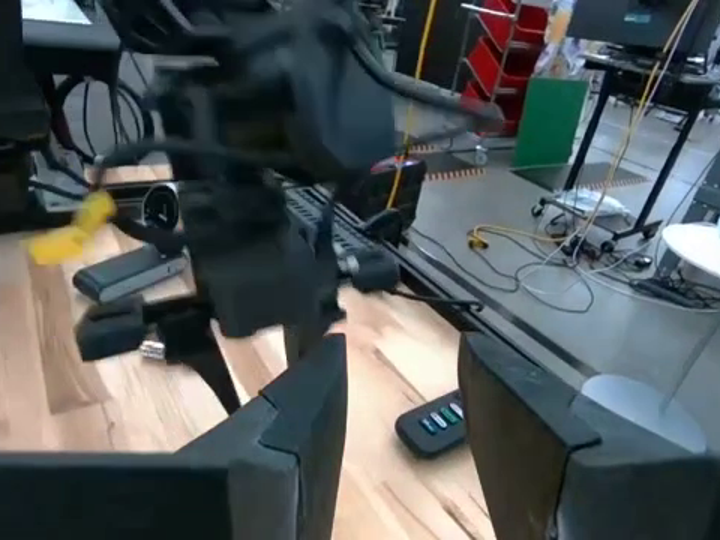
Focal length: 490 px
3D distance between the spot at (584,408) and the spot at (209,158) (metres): 0.222
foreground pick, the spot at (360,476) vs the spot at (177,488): spot at (177,488)
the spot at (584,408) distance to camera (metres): 0.069
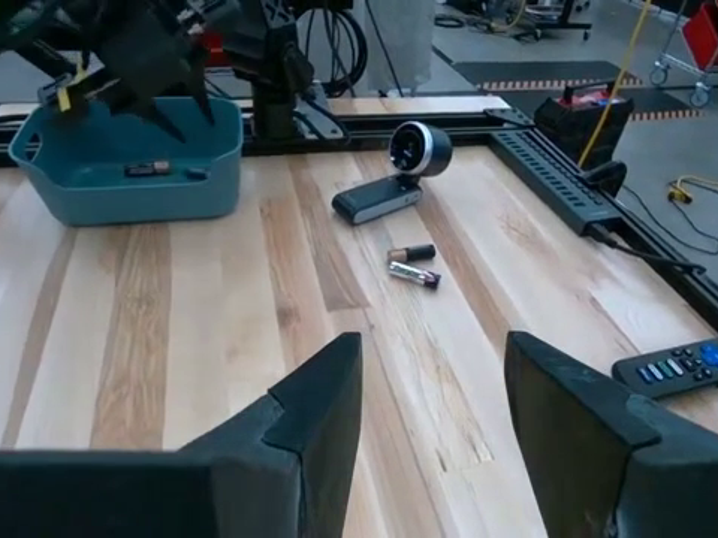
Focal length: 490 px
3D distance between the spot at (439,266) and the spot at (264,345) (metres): 0.194
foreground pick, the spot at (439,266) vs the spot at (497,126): spot at (439,266)
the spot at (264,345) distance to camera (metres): 0.400
